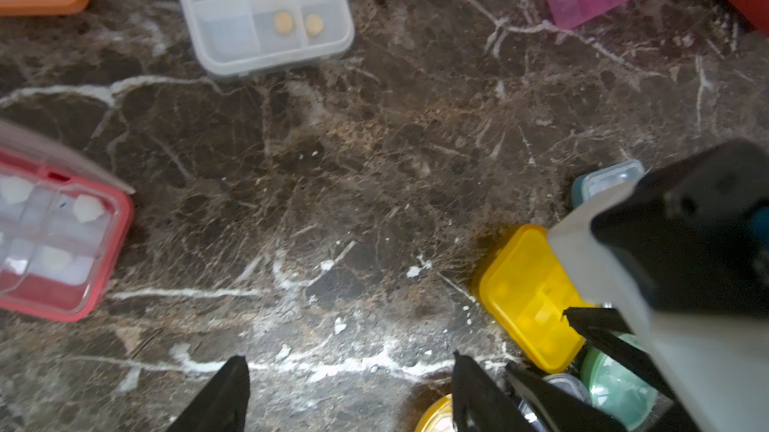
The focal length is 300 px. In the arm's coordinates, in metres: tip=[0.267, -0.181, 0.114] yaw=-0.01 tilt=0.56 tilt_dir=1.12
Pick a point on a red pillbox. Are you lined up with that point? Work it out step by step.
Red pillbox: at (18, 233)
Spot straight below the gripper: (307, 292)
Gap right in the image ≈ -0.149 m
Gap up in the image ≈ 0.040 m
Image right, in the arm's axes = (cos(yaw), sin(yaw)) = (cos(-0.01), sin(-0.01)) = (1.000, -0.010)
Image up, in the arm's axes = (-sin(yaw), cos(yaw)) = (0.010, 1.000)
Move = gap right · image right + gap up · image up = -0.149 · (1.000, -0.010) + 0.040 · (0.010, 1.000) = (-0.149, 0.041) m
New position = tip + move = (0.267, -0.181) + (-0.149, 0.041) = (0.118, -0.140) m
Distance to move = √((-0.149)² + 0.041²) = 0.155 m
Lined up (within 0.02 m)? 0.155 ≥ 0.02, so no
